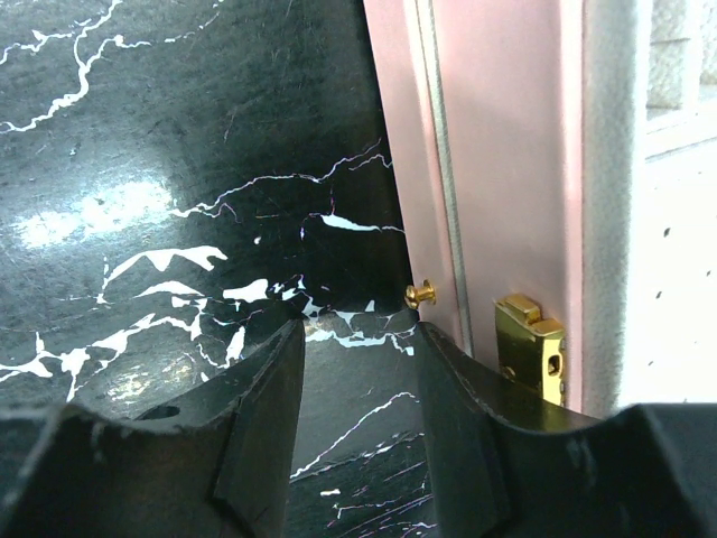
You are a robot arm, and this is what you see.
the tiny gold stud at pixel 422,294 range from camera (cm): 13.4
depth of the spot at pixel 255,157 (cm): 12.8
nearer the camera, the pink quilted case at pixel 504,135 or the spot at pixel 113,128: pink quilted case at pixel 504,135
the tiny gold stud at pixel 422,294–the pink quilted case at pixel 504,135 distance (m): 0.063
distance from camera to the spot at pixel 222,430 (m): 0.065
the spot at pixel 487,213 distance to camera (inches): 3.7
